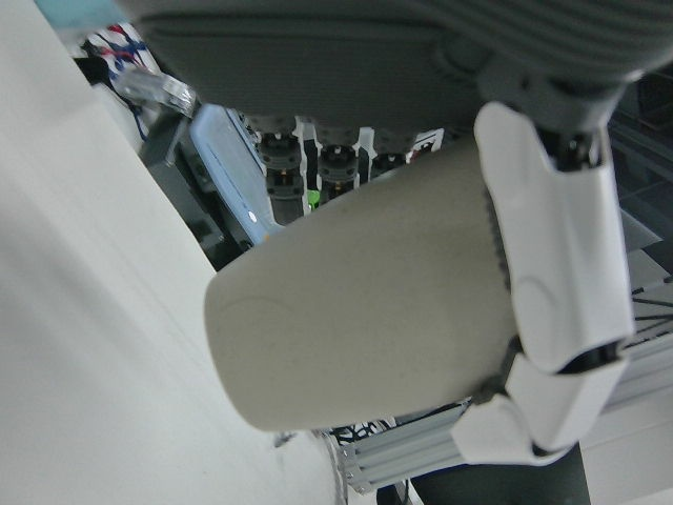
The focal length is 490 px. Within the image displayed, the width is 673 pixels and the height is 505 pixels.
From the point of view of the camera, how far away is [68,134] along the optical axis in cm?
34.1

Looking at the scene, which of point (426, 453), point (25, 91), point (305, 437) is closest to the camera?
point (25, 91)

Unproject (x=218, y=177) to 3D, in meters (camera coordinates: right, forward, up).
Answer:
(-0.141, 0.572, 0.086)

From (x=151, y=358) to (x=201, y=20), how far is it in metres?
0.296

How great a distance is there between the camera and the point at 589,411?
0.289ft

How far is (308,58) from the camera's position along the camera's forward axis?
83 mm

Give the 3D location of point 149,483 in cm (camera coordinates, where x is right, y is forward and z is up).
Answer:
(-11.1, 28.6, -13.7)

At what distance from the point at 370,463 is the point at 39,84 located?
54.2 cm

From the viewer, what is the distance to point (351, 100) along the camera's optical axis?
9.3 centimetres

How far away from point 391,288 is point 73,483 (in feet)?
0.707

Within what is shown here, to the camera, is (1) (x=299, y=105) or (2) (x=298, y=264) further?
(2) (x=298, y=264)

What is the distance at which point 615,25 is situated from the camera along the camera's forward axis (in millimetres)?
59

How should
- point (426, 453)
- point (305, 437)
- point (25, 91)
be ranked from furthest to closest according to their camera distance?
point (426, 453) → point (305, 437) → point (25, 91)

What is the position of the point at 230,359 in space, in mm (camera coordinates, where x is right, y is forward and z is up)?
(-29, 132, -30)

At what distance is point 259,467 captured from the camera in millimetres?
419

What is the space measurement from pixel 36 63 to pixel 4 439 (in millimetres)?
255

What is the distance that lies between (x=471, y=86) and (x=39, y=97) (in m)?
0.335

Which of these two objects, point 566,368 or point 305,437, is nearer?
point 566,368

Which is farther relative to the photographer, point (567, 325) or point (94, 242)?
point (94, 242)

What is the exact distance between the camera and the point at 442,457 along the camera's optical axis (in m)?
0.608

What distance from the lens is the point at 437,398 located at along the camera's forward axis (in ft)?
0.379

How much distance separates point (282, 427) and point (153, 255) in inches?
11.30

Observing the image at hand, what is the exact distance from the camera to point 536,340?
0.085 meters
